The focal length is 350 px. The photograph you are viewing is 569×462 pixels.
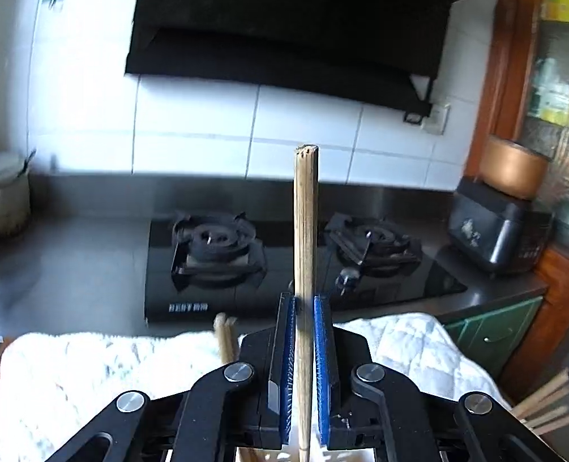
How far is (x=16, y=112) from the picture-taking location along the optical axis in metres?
0.708

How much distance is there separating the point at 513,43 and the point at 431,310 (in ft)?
3.407

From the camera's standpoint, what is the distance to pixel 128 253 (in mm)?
737

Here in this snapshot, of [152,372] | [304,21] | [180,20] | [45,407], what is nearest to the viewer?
[45,407]

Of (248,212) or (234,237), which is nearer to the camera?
(234,237)

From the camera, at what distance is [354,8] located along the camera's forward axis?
773 millimetres

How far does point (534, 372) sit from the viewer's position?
0.908 m

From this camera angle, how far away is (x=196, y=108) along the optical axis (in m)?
0.875

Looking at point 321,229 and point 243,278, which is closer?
point 243,278

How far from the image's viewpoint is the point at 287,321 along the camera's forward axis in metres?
0.105

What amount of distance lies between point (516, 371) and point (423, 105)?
990 mm

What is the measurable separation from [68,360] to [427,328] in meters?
0.605

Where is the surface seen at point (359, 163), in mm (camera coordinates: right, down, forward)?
(242, -216, 1095)

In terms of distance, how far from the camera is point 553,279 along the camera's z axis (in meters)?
0.868

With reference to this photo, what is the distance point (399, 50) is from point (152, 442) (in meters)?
1.044

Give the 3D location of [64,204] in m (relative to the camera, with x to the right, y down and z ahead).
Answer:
(-0.615, -0.066, 0.834)

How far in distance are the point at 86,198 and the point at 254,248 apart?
506 millimetres

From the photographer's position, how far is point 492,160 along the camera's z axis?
2.835ft

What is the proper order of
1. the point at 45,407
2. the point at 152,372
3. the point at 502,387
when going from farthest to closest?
1. the point at 502,387
2. the point at 152,372
3. the point at 45,407

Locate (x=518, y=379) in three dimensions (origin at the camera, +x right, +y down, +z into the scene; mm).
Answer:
(825, 546, 960)

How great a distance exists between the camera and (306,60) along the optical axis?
0.837 m

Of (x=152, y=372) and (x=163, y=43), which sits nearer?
(x=152, y=372)

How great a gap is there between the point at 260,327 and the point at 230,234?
0.267 m
